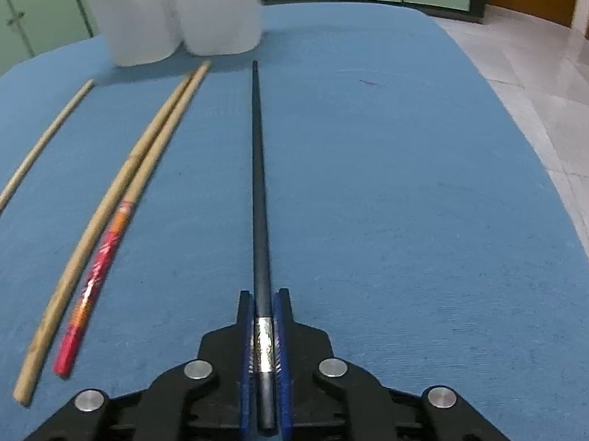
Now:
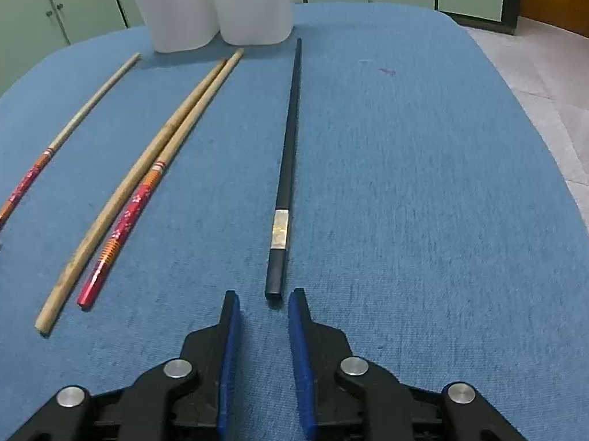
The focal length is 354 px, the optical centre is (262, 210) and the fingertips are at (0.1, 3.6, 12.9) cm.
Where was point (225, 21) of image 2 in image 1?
[189, 29]
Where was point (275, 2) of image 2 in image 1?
[241, 6]
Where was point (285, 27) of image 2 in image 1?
[254, 34]
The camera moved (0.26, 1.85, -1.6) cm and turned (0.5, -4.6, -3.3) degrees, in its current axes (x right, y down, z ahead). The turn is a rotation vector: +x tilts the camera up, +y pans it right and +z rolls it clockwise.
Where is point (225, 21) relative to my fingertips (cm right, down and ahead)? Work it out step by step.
Same point in image 1: (189, 29)
Lens distortion: too large to triangulate
Depth ≈ 28.4 cm
Right of the camera ≈ -3.3 cm
Down from the camera ≈ -16.9 cm
From the fingertips = (right, down, depth) - fingertips = (-3.3, -16.9, 28.4) - (0.1, 3.6, 12.9) = (-3.4, -20.5, 15.5) cm
If I closed now, would that point be between the fingertips? no
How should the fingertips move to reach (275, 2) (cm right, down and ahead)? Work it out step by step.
Same point in image 1: (241, 6)
Lens distortion: too large to triangulate
Depth ≈ 26.1 cm
Right of the camera ≈ 1.1 cm
Down from the camera ≈ -17.5 cm
From the fingertips = (right, down, depth) - fingertips = (1.1, -17.5, 26.1) - (0.1, 3.6, 12.9) = (1.0, -21.1, 13.2) cm
If I closed now, would that point be between the fingertips? no
